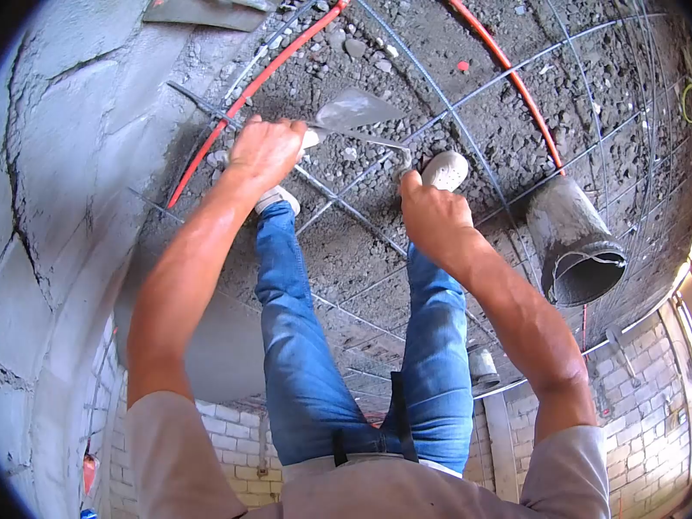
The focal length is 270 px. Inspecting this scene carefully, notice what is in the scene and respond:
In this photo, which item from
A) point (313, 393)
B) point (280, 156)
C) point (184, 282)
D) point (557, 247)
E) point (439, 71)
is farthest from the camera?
point (557, 247)

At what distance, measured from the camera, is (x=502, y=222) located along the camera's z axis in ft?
2.976

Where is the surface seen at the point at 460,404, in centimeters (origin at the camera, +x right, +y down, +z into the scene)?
(21.4, 27.6, 41.8)

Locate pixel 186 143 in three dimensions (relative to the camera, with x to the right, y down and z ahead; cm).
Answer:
(-46.9, -33.9, 62.4)

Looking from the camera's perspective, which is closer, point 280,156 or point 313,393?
point 280,156

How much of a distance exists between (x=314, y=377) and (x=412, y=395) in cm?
19.1

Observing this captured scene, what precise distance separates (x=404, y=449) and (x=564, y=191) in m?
0.848

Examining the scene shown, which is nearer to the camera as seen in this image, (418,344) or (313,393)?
(313,393)

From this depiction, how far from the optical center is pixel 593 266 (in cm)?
73.5

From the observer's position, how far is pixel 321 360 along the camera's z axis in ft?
1.699

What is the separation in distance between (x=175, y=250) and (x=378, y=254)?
0.838 m

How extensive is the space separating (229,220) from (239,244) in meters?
0.660

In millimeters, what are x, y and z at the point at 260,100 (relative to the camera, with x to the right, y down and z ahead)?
(-224, -410, 574)

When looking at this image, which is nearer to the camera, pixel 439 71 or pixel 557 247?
pixel 439 71

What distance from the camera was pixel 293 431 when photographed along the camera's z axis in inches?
16.12

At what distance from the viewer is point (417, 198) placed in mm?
313

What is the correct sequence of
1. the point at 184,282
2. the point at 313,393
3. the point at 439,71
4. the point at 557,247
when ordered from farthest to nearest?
1. the point at 557,247
2. the point at 439,71
3. the point at 313,393
4. the point at 184,282

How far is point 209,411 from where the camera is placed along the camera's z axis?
9.121 feet

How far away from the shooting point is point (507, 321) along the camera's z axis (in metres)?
0.249

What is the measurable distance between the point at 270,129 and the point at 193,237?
16.4 cm

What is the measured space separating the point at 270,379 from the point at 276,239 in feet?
1.195

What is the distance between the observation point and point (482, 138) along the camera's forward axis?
63.6cm

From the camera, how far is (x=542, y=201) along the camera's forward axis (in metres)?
0.676
